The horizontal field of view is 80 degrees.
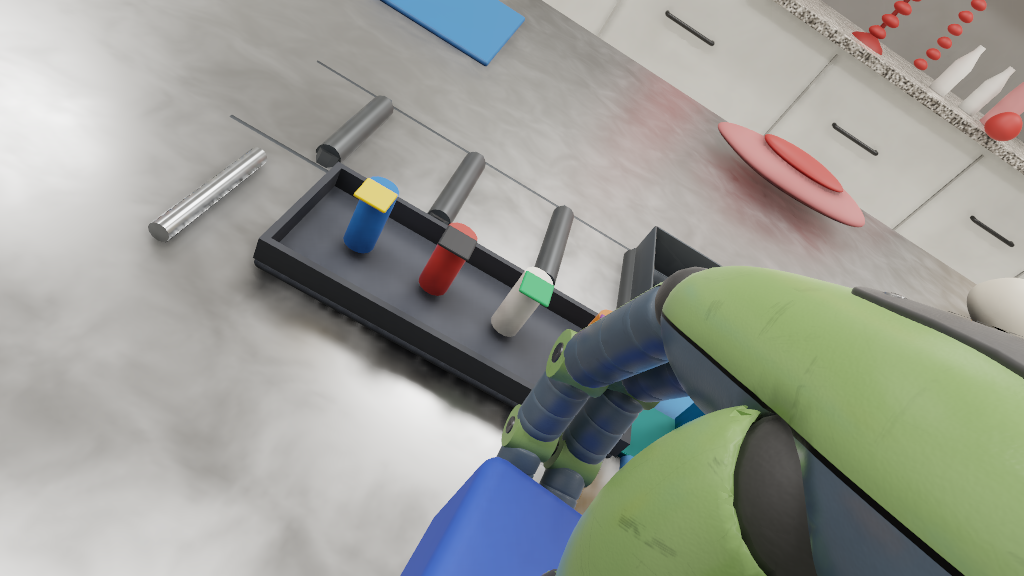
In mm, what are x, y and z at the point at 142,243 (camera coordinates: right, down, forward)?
(-258, -31, 428)

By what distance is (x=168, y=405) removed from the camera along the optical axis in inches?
14.32

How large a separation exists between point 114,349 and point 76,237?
0.308 feet

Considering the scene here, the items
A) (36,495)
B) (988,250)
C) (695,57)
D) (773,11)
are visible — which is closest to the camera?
(36,495)

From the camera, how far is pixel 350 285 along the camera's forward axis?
0.452 meters

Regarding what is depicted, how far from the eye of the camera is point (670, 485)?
0.081 metres

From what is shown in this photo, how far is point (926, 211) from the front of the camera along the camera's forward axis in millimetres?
3222

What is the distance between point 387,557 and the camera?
0.366 m

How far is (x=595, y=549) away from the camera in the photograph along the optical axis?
9.0cm

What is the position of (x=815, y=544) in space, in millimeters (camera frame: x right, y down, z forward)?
(33, 28, 66)

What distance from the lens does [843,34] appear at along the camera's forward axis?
2726 millimetres

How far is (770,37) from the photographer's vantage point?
114.33 inches

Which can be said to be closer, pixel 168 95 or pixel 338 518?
pixel 338 518

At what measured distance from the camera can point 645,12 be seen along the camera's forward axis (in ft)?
9.709

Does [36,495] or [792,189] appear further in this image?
[792,189]

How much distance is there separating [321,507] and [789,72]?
10.537ft

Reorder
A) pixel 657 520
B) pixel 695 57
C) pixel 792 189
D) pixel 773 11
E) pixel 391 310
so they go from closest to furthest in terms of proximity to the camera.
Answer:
pixel 657 520
pixel 391 310
pixel 792 189
pixel 773 11
pixel 695 57

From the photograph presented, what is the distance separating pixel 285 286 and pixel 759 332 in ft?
1.404

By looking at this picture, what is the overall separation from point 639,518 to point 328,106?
0.641 meters

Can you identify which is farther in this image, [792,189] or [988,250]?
[988,250]

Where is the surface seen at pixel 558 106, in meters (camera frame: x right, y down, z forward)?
(0.071, -0.278, 0.940)

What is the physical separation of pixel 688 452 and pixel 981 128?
3636 millimetres

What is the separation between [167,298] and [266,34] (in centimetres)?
39.9
